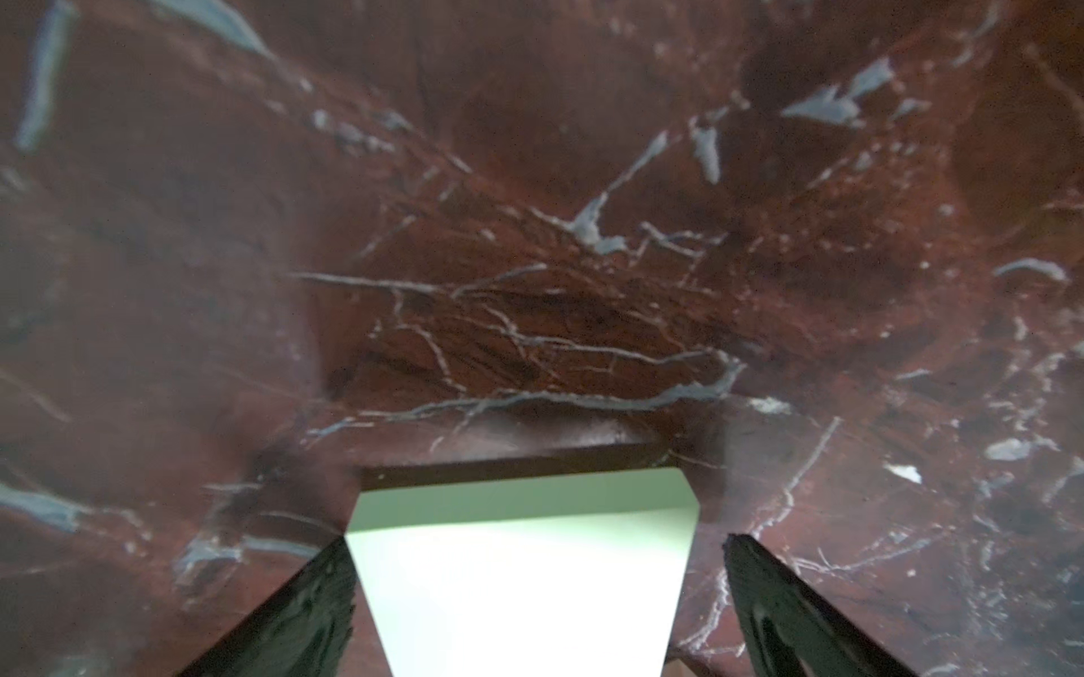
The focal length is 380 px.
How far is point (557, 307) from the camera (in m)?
0.073
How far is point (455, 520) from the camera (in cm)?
8.1
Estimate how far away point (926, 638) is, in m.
0.140
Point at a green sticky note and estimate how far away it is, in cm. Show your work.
Position in the image: (521, 576)
Opposite edges: (365, 593), (684, 570)
Span in pixels = sqrt((684 - 365)^2 + (593 - 570)^2) = 320 px
True span: about 7.6 cm
Distance = focal length * true span / span in pixels = 380 * 7.6 / 320 = 9.0 cm
